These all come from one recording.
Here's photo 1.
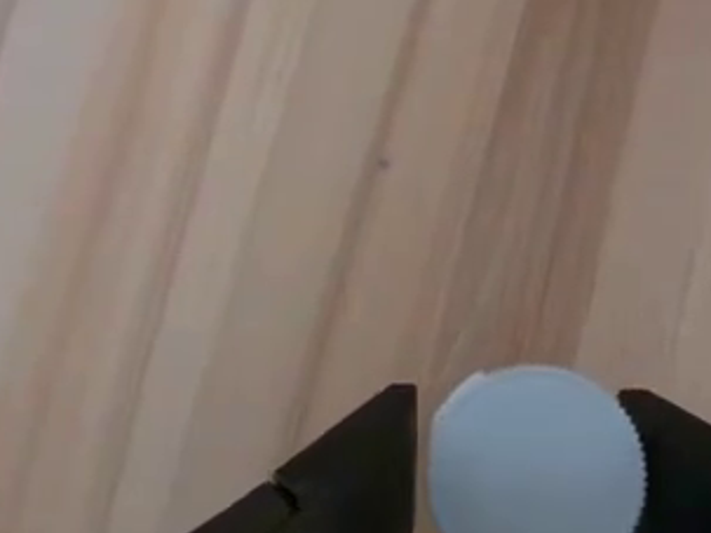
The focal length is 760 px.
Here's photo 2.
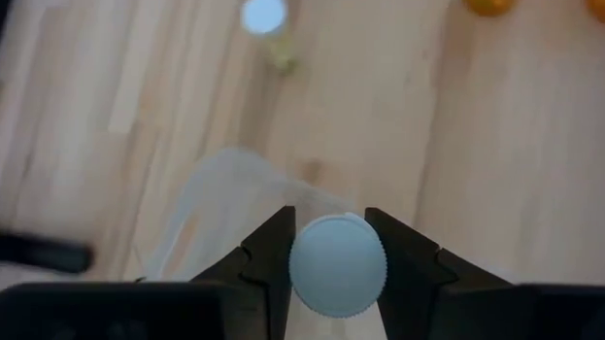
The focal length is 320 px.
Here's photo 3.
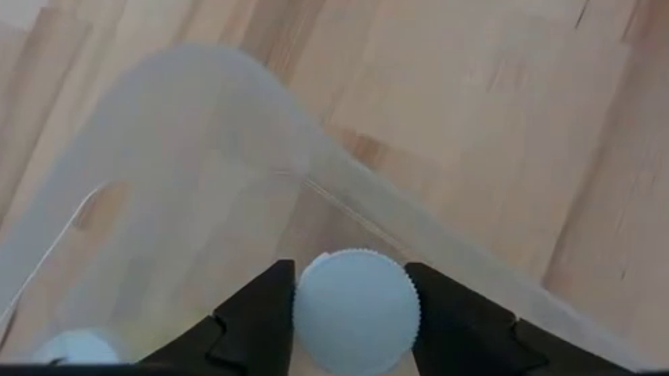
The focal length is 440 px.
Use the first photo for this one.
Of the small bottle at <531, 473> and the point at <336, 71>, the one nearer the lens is the small bottle at <531, 473>.
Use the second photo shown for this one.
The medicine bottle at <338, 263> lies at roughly 8.2 centimeters from the camera.
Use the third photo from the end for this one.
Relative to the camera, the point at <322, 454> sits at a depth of 8.2 centimeters.
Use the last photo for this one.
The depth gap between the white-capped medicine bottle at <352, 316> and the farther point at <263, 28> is 8.7 centimeters.
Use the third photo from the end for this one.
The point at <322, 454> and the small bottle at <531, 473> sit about 2.5 centimeters from each other.
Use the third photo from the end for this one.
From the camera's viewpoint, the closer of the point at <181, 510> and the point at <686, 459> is the point at <686, 459>.
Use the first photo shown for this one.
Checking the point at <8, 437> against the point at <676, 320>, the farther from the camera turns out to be the point at <8, 437>.
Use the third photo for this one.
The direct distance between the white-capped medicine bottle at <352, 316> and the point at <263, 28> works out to 13.1 centimeters.
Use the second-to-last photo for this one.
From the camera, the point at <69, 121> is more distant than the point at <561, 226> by 6.6 centimeters.
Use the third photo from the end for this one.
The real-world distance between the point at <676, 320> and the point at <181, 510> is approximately 10.7 centimeters.
